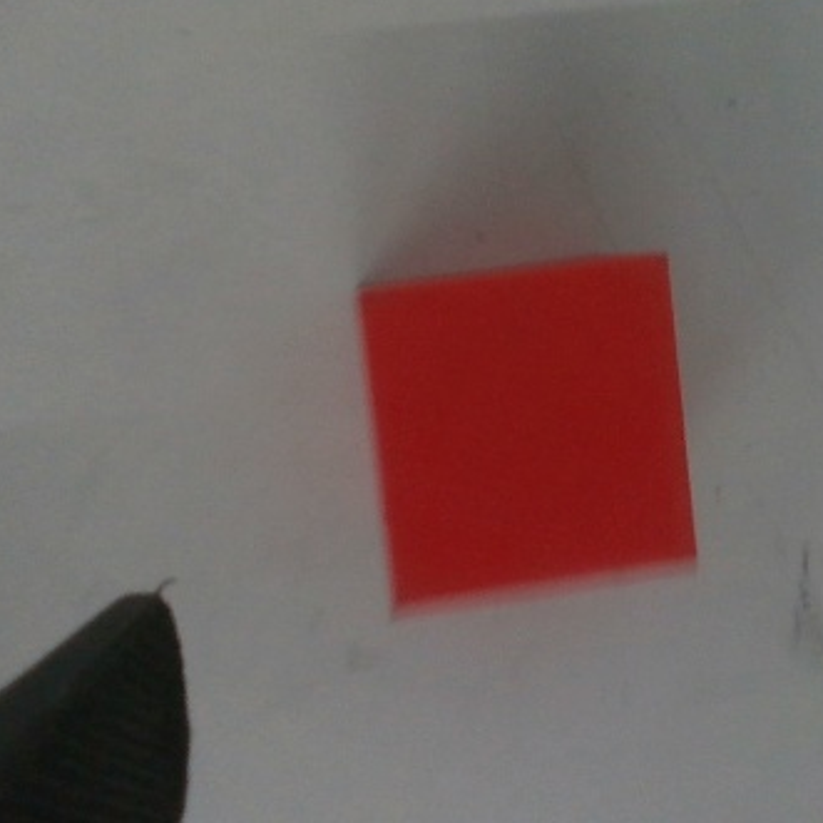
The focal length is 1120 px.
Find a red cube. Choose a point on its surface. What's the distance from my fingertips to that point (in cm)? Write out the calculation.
Where the fingertips would meet: pixel (529, 669), depth ≈ 11.9 cm
Red cube: pixel (528, 426), depth ≈ 17.9 cm
Ahead = object depth - fingertip depth = 17.9 - 11.9 = 6.0 cm
Right of the fingertips ≈ 0.2 cm
Down from the fingertips ≈ -2.3 cm
Distance = √(ahead² + right² + down²) = √(6.0² + 0.2² + (-2.3)²) = 6.4 cm
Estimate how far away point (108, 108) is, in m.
0.215
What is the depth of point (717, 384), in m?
0.236
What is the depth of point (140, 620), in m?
0.106
